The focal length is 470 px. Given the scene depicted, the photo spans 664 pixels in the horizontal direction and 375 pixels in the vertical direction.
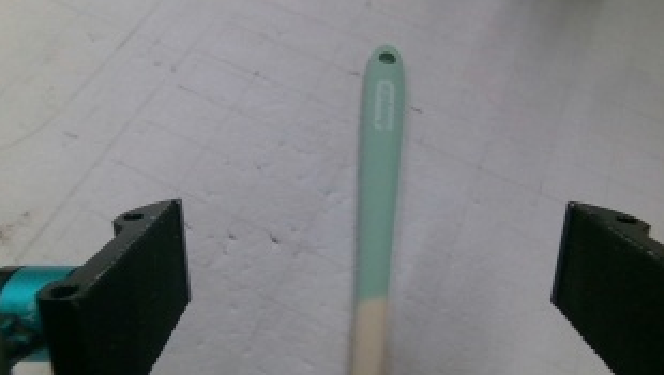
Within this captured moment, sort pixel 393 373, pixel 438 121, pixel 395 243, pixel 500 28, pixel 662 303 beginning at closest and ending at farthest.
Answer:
pixel 662 303 → pixel 393 373 → pixel 395 243 → pixel 438 121 → pixel 500 28

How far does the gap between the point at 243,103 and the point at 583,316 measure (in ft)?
0.448

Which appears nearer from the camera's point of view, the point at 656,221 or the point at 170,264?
the point at 170,264

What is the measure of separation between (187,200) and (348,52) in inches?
3.65

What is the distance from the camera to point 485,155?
0.181 metres

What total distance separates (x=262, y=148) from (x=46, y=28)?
10.7 centimetres

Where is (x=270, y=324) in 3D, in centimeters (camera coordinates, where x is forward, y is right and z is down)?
(14.3, -1.9, 4.3)

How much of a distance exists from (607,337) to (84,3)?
222 mm

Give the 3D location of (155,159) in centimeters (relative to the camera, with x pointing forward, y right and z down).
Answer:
(16.7, -6.4, -1.0)

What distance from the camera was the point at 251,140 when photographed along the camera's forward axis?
17.5 centimetres

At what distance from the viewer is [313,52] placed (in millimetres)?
198

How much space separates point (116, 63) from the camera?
18.6 centimetres

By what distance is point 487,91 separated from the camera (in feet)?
0.646

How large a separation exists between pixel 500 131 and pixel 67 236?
16.3cm

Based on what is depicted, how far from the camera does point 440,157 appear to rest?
0.179m

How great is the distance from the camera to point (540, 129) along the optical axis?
19.0cm

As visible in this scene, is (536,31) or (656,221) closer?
(656,221)

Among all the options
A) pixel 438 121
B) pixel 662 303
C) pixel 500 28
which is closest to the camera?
pixel 662 303

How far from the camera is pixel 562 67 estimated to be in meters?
0.207

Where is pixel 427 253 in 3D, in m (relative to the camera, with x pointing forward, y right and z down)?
(0.159, 0.033, 0.023)

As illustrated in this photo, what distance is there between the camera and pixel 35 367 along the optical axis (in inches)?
4.61

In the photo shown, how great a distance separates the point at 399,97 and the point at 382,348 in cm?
9.9

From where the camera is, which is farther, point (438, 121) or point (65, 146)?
point (438, 121)
